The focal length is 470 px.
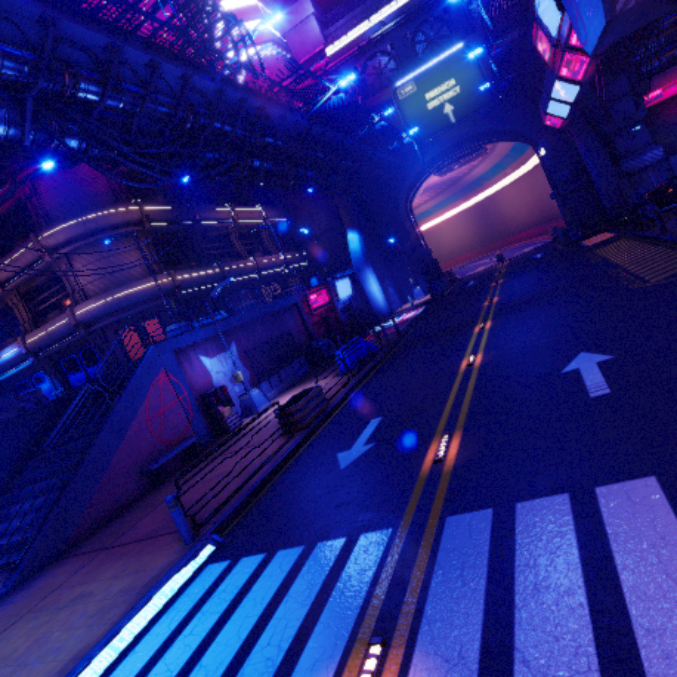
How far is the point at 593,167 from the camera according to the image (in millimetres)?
35736

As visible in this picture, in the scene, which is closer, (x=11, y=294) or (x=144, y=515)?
(x=144, y=515)

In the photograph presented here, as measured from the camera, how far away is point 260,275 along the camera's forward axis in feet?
125

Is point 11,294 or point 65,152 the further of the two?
point 11,294

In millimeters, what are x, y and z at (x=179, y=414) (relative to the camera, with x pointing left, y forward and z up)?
(6313, 18880, -2984)

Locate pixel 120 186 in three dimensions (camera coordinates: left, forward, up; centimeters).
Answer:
(1356, 2892, 945)

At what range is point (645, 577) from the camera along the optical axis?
467 cm

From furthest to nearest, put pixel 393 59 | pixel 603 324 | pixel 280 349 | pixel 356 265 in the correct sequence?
pixel 393 59 → pixel 356 265 → pixel 280 349 → pixel 603 324

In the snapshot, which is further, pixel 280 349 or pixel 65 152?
pixel 280 349

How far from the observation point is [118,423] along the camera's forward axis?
1635 cm

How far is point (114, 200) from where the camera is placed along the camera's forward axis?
28.3m

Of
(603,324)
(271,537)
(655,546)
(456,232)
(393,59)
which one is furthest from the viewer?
(456,232)

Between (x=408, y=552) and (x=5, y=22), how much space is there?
1373 cm

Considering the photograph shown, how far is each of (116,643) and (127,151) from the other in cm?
1256

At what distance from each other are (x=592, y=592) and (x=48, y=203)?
31177 millimetres

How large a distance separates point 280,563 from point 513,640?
4373 millimetres

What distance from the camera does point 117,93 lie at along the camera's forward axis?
41.7ft

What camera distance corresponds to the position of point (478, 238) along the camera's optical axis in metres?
71.9

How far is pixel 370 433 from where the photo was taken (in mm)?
12566

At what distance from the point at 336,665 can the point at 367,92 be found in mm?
47975

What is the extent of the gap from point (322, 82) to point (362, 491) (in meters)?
18.3

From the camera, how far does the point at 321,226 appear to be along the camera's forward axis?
4567 centimetres

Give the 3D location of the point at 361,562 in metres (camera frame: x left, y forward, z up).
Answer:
(-0.33, 7.03, -3.24)
